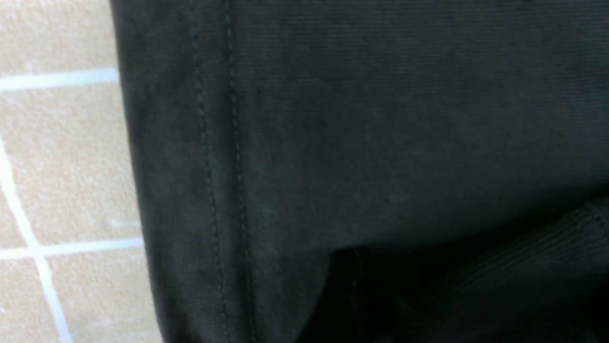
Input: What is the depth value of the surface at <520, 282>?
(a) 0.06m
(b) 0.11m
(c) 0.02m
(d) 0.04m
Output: (b) 0.11m
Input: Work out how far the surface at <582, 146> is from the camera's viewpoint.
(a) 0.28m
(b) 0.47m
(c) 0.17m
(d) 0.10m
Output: (d) 0.10m
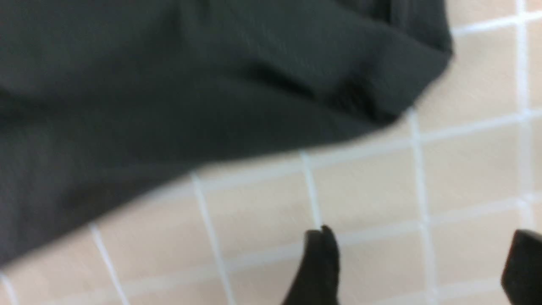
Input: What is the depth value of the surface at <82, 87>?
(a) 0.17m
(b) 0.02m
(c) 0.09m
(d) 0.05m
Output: (a) 0.17m
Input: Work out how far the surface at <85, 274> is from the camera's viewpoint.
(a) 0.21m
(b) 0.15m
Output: (a) 0.21m
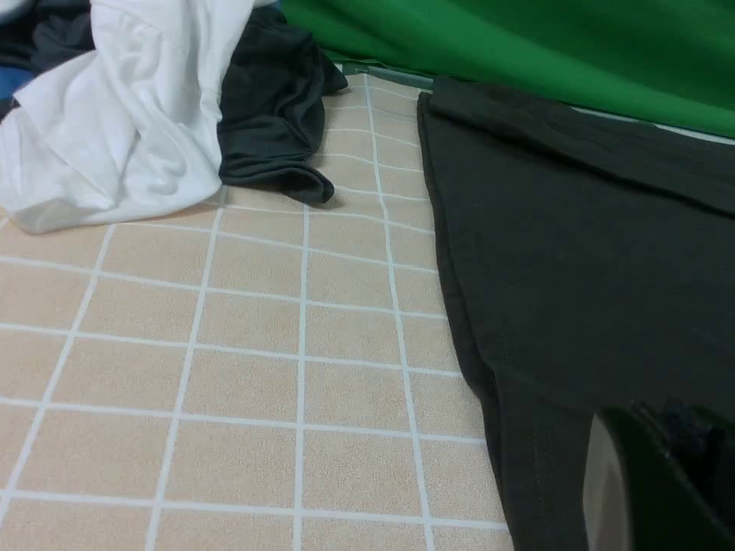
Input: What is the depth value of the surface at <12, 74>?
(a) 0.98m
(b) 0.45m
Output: (b) 0.45m
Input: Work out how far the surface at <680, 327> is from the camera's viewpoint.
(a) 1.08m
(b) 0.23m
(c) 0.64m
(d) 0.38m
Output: (d) 0.38m
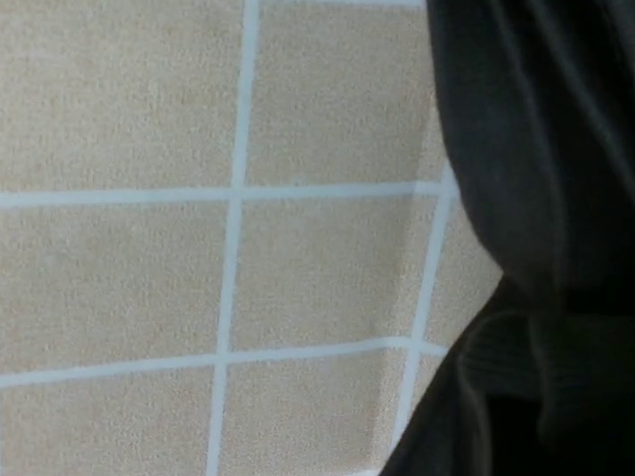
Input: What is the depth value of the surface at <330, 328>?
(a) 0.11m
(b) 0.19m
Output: (b) 0.19m
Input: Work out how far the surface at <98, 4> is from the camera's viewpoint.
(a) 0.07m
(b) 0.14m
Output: (b) 0.14m
